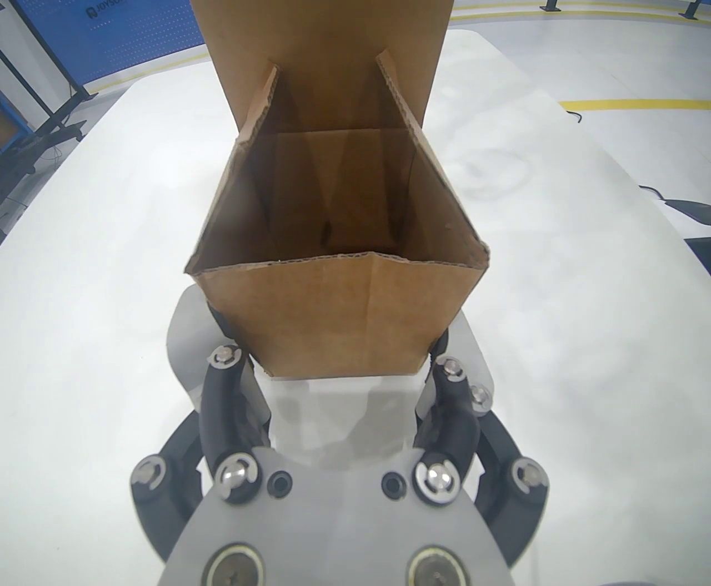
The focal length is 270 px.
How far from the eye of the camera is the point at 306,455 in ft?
0.410

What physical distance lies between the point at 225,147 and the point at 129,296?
0.625ft

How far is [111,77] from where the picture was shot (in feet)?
7.776

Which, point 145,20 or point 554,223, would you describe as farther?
point 145,20

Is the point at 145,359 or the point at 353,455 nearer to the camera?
the point at 353,455

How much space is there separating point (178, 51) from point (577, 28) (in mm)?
3433

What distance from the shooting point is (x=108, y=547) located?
0.361ft

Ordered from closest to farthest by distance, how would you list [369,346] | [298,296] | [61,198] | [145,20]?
[298,296]
[369,346]
[61,198]
[145,20]

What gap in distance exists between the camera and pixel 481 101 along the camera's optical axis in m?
0.282

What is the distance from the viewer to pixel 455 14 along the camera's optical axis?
215.6cm

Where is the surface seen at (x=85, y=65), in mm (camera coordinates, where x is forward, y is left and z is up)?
(2226, 2445, 2241)

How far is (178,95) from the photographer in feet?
1.240

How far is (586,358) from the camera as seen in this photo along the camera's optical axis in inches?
5.28

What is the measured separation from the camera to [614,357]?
133mm

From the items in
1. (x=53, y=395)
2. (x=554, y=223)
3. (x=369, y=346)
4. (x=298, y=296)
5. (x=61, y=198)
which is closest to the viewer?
(x=298, y=296)

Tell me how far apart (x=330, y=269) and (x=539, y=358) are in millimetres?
132

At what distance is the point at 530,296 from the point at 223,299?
0.169 m

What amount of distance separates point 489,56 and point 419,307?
0.468m

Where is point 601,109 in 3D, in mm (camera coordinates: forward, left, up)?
(1231, -1348, 974)

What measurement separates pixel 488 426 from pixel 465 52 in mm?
503

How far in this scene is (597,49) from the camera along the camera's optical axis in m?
1.601

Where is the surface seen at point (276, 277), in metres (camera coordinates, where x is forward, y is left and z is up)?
(0.077, 0.018, 0.006)
